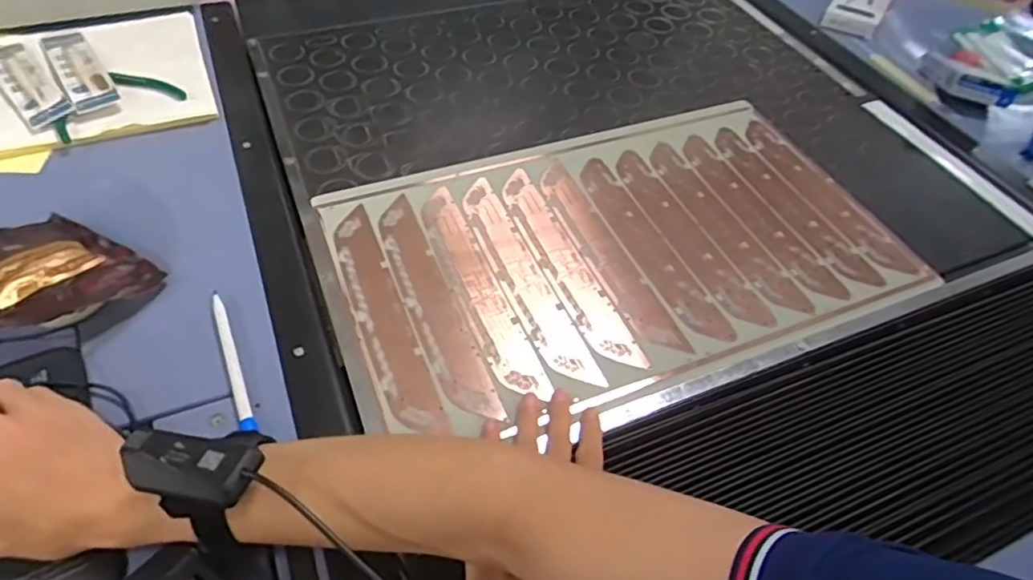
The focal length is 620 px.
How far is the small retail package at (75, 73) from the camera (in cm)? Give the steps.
Edges: (59, 35), (99, 109)
Physical size ≈ 9.4 cm
Size in the image = √((99 − 59)² + (109 − 35)²) = 84 px
Depth = focal length × physical size / size in the image = 620 × 9.4 / 84 = 69.4 cm
